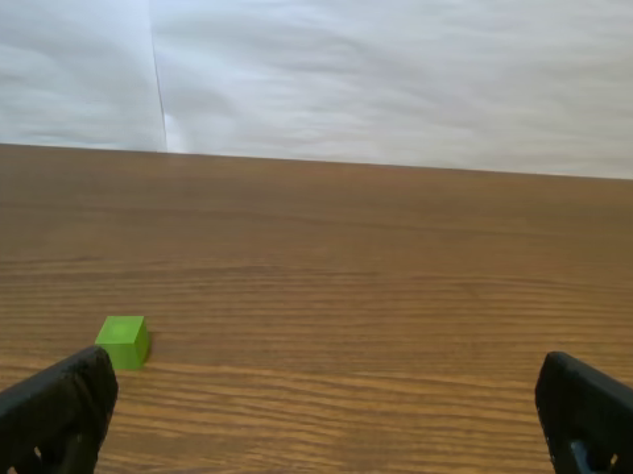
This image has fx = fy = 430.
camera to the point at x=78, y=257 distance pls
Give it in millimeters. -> 416
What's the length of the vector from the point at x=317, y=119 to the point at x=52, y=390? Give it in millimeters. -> 567
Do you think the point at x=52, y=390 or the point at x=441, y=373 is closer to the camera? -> point at x=52, y=390
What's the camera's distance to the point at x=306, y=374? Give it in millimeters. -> 307
